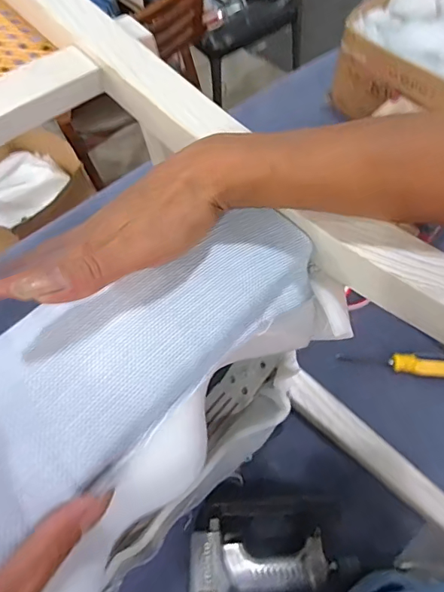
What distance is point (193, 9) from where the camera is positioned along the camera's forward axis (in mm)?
1263

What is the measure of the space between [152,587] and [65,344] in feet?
1.724

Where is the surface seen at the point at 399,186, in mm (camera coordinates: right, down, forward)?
(105, -66, 258)

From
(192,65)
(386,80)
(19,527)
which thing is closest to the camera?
(19,527)

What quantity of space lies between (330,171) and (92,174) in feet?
4.503

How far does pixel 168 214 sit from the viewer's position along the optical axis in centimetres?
24.6

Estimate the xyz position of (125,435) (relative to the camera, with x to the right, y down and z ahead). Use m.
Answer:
(-0.051, 0.071, 0.258)

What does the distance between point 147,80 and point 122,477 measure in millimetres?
268

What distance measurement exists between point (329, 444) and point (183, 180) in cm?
57.5

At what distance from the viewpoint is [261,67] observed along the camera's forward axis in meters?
2.112

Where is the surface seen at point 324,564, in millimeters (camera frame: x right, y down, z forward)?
(130, 327, 622)

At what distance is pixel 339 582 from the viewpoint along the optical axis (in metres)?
0.613

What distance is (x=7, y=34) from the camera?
1.213ft

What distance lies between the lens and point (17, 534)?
230 mm

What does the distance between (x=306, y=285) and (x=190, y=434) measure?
0.127 metres

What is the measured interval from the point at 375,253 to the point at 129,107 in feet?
0.751

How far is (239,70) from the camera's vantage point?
2076mm

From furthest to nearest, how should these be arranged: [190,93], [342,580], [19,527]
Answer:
[342,580], [190,93], [19,527]

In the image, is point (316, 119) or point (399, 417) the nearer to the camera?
point (399, 417)

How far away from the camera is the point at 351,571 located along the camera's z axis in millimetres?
622

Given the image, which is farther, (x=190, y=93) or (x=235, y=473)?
(x=235, y=473)

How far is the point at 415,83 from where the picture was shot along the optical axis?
0.762 meters

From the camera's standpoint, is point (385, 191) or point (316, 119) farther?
point (316, 119)
